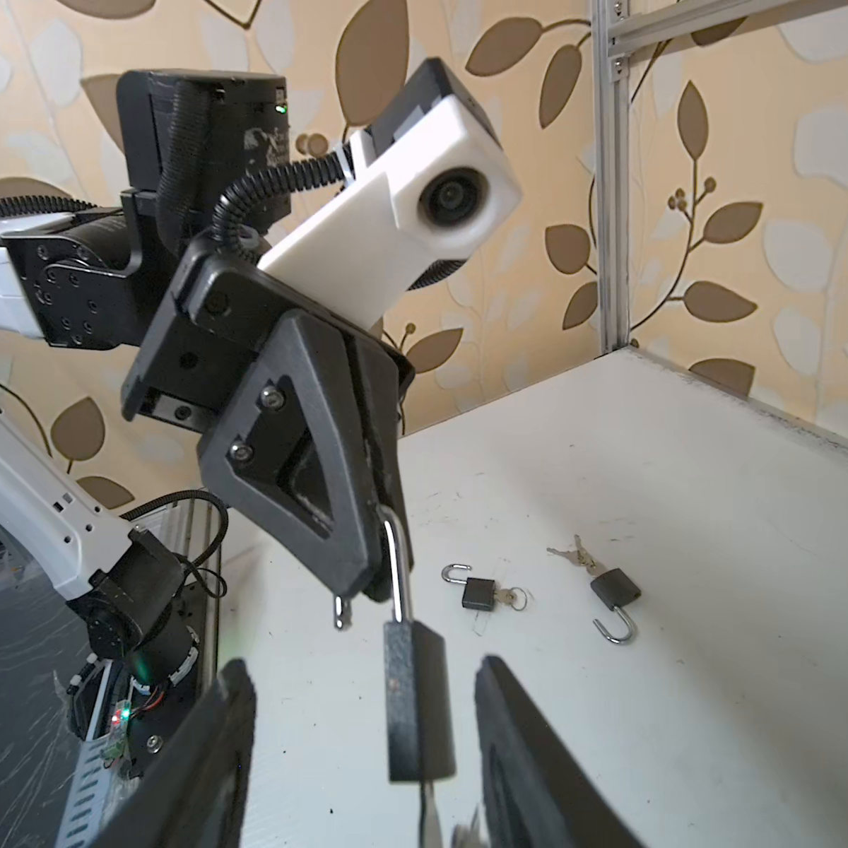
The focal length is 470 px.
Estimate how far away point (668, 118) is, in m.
0.632
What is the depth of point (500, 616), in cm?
45.8
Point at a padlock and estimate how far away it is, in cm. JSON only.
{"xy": [421, 757], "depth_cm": 9.5}
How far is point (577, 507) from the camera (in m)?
0.547
